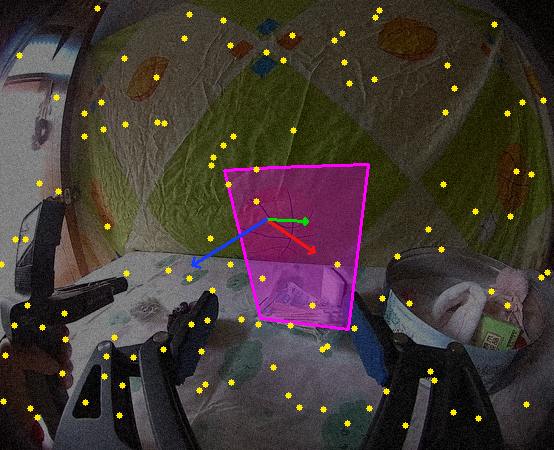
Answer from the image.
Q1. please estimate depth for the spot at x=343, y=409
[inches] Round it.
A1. About 5 in.

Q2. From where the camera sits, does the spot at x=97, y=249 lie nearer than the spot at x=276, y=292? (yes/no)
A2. No.

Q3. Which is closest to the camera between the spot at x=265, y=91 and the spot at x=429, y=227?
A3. The spot at x=265, y=91.

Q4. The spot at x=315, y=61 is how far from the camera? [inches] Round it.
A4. About 10 in.

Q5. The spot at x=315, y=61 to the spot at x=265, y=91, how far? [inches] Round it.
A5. About 4 in.

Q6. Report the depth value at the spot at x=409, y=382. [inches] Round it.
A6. About 2 in.

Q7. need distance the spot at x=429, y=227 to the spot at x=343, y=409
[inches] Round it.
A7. About 14 in.

